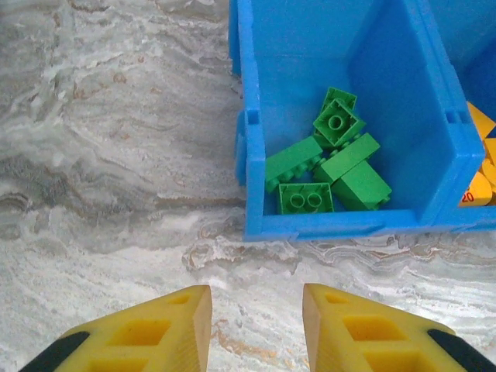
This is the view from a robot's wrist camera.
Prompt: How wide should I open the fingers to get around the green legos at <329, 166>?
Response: 19 mm

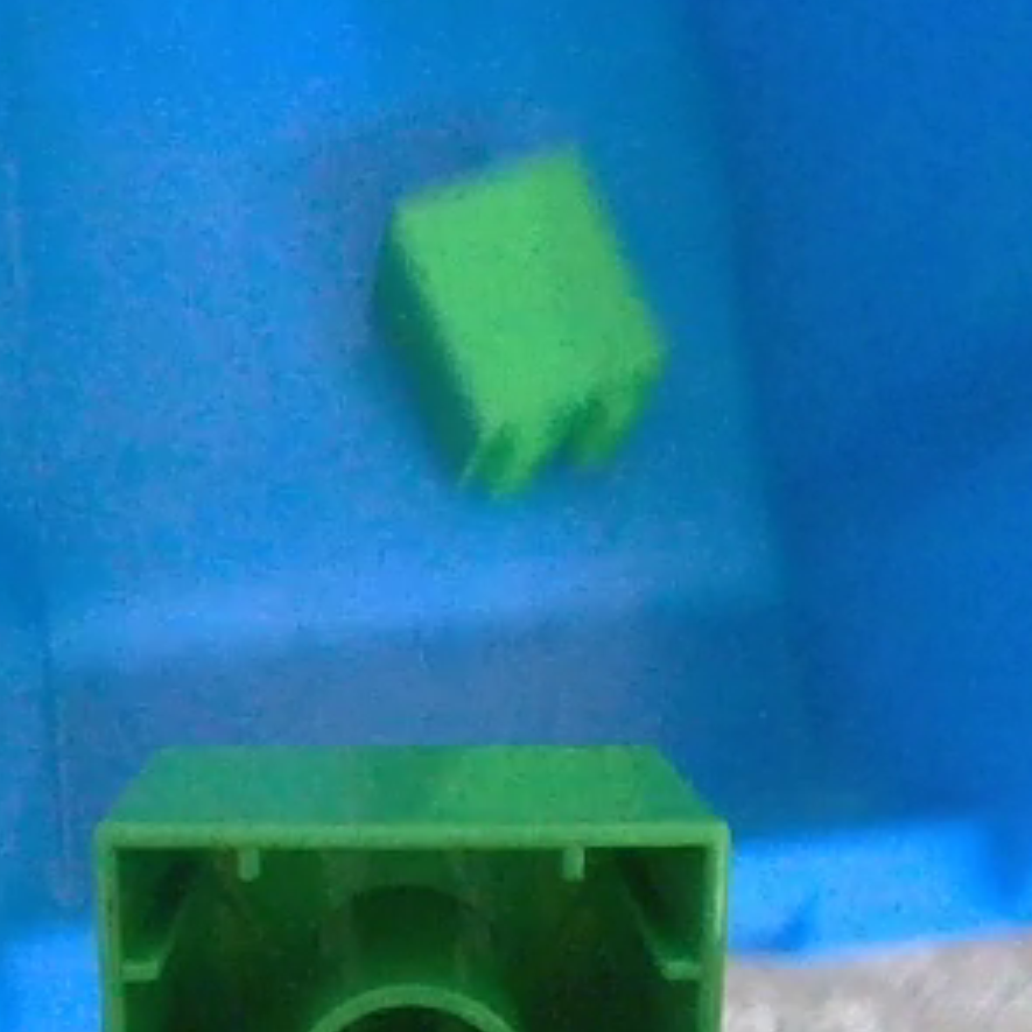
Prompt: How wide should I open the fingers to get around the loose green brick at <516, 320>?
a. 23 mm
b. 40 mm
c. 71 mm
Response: b

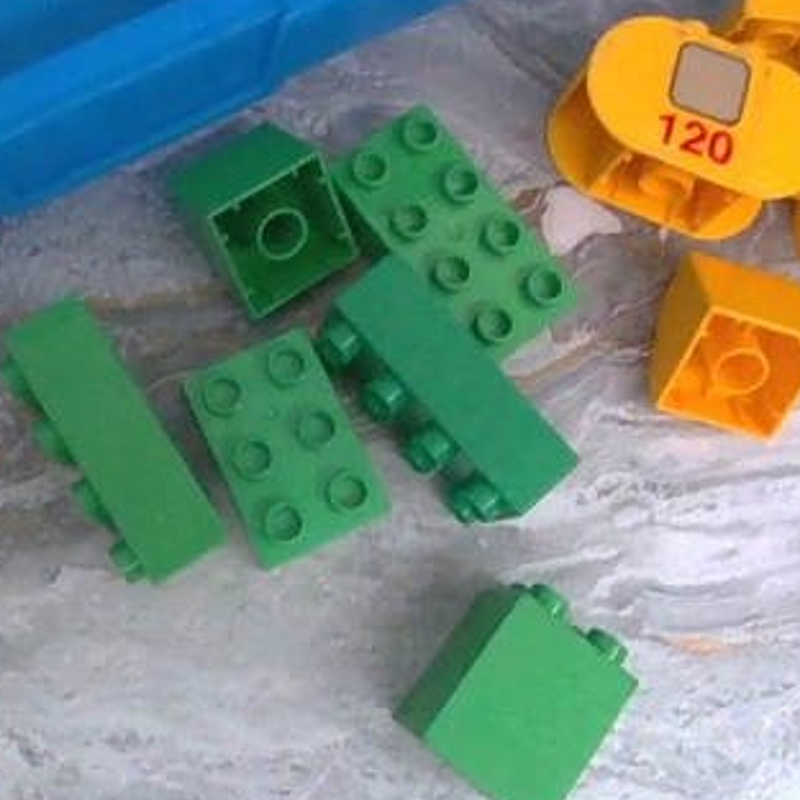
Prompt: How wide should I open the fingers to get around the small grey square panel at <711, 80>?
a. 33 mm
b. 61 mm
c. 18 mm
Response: c

